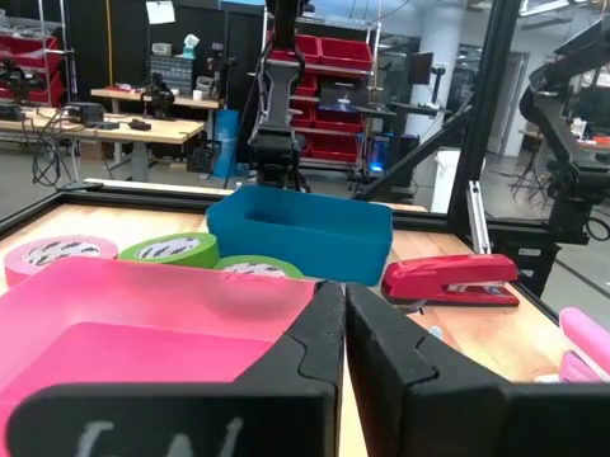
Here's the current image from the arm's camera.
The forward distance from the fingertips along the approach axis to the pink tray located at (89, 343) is 8.6 inches.
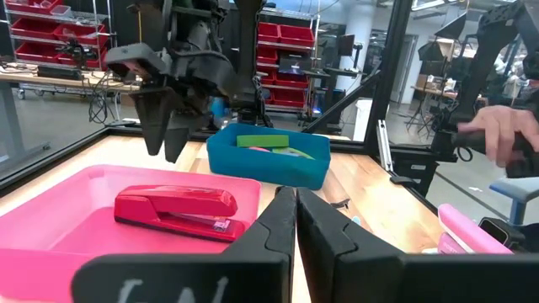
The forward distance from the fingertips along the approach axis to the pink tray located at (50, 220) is 7.1 inches.
